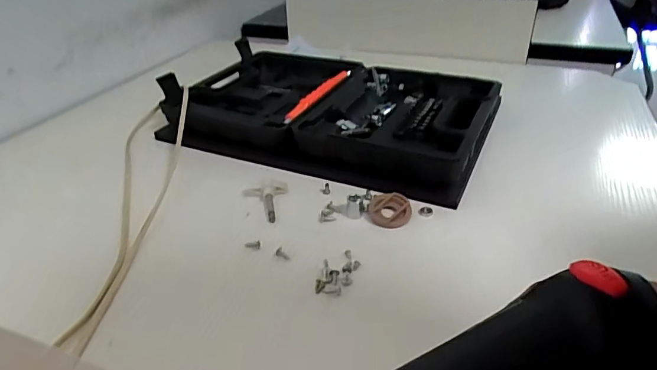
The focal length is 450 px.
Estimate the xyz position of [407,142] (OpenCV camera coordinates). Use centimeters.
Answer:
(7.4, -3.9, 42.2)

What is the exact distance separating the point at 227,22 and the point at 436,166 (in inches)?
28.05

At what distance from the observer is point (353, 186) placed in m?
0.417

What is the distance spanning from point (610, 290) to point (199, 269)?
27.6cm

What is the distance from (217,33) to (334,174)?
0.687m

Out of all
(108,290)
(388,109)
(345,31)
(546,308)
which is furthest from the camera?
(345,31)

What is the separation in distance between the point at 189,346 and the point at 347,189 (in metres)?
0.192

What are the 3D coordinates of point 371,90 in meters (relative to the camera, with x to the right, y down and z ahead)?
(0.052, -0.114, 0.545)

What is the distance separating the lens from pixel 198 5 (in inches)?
36.11

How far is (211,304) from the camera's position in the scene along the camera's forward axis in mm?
313

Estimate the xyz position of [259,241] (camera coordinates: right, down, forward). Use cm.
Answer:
(-5.4, 4.4, 35.4)

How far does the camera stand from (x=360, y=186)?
1.359 ft

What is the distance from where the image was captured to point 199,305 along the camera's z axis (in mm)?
314

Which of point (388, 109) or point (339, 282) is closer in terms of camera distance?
point (339, 282)

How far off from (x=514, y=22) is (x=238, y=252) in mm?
540

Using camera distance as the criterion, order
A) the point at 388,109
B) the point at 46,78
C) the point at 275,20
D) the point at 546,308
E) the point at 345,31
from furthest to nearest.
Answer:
the point at 275,20 → the point at 345,31 → the point at 46,78 → the point at 388,109 → the point at 546,308

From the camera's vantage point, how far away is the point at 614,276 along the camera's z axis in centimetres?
13.5

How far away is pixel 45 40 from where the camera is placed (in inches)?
21.51

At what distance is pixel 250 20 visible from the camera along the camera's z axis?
0.953 metres

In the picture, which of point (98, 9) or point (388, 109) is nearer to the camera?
point (388, 109)

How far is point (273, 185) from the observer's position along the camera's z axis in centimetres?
40.7

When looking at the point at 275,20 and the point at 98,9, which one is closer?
the point at 98,9

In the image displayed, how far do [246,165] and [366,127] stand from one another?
13.0 cm
